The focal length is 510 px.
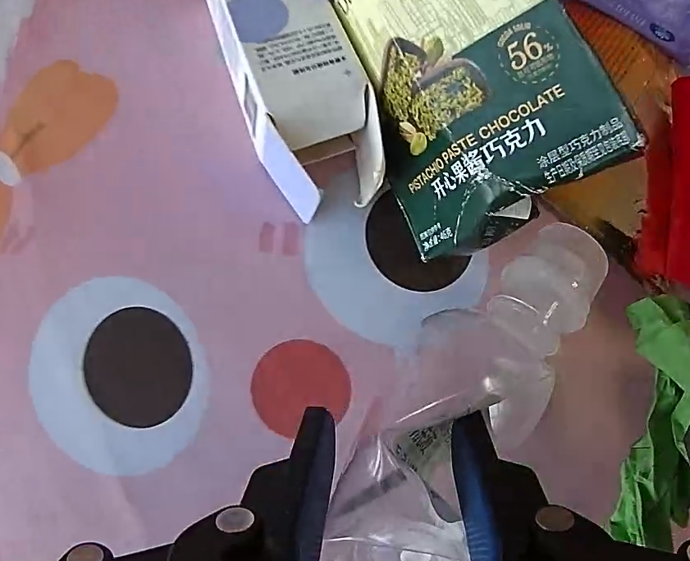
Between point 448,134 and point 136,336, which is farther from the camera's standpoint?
point 136,336

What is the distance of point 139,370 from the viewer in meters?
0.160

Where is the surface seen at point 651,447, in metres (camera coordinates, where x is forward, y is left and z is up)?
(0.125, -0.091, -0.050)

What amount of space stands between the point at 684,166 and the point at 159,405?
0.218 meters

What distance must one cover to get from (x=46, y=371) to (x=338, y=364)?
4.17 inches

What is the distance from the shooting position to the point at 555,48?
11.1cm

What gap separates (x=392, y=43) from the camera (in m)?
0.134

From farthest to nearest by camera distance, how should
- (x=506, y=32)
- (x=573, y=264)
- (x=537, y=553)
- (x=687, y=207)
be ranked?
(x=687, y=207) → (x=573, y=264) → (x=506, y=32) → (x=537, y=553)

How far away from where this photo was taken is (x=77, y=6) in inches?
7.16

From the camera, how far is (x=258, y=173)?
0.177m

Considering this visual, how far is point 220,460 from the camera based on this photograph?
15.8cm

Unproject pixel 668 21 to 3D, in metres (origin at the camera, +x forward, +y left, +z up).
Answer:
(0.175, -0.145, 0.122)

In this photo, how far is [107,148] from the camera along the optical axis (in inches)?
6.78

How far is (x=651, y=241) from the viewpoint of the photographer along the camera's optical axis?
0.182 meters

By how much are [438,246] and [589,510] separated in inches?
4.86

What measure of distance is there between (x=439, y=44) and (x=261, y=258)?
0.298ft

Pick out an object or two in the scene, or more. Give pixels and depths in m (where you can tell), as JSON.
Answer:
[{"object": "pink cartoon tablecloth", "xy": [57, 198], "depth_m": 0.167}, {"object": "green chocolate box", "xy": [483, 100], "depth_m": 0.125}, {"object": "crushed clear plastic bottle", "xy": [483, 362]}]

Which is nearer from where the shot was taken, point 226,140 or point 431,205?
point 431,205
